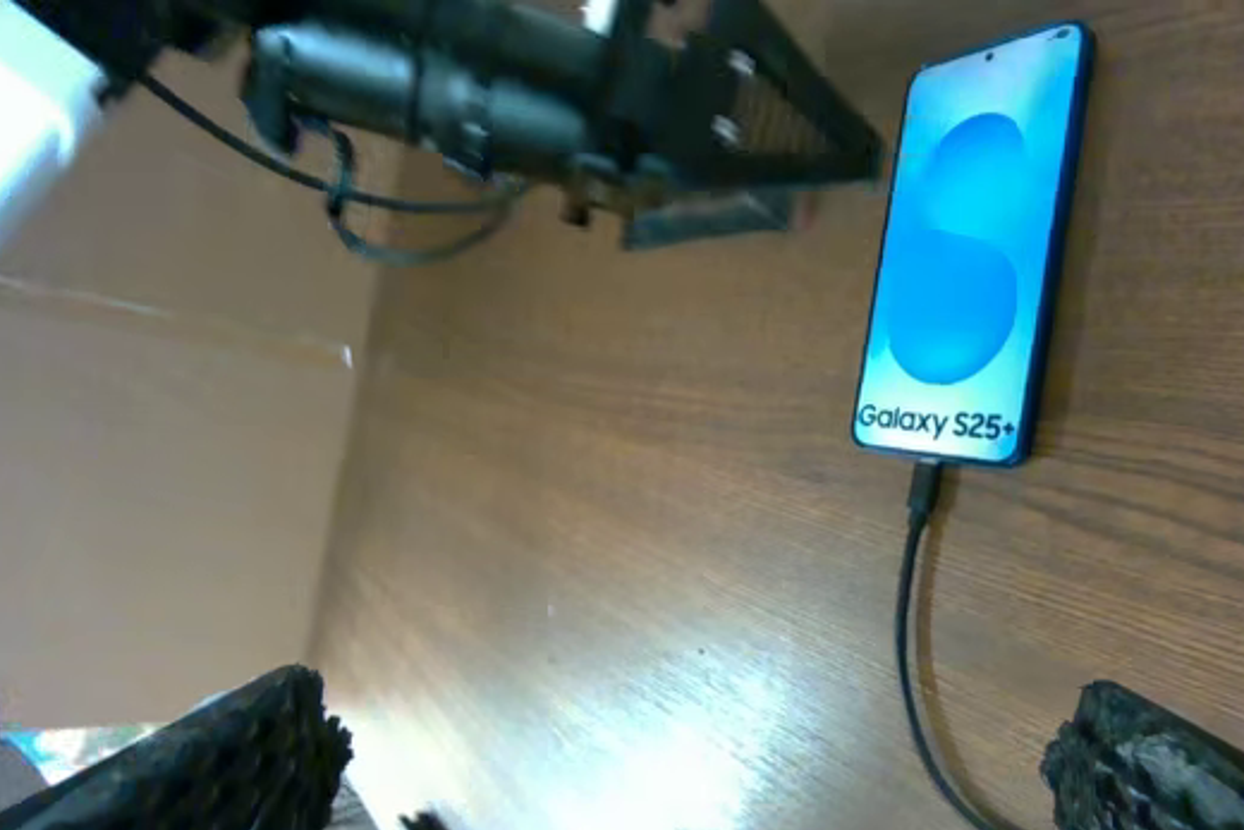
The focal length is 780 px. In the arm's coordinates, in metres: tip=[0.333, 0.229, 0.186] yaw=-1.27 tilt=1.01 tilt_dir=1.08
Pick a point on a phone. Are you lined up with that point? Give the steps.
Phone: at (967, 271)
Spot straight below the gripper: (1213, 650)
Gap right in the image ≈ -0.062 m
Gap up in the image ≈ 0.134 m
Image right, in the arm's axes = (cos(yaw), sin(yaw)) = (cos(-1.27), sin(-1.27)) = (0.296, -0.955)
Image up, in the arm's axes = (-sin(yaw), cos(yaw)) = (0.955, 0.296)
Move = gap right × image right + gap up × image up = -0.062 × (0.296, -0.955) + 0.134 × (0.955, 0.296) = (0.110, 0.099) m
Target = tip + move = (0.333, 0.229) + (0.110, 0.099) = (0.443, 0.328) m
Distance to move = √(0.110² + 0.099²) = 0.148 m
Lined up (within 0.02 m)? 0.148 ≥ 0.02, so no
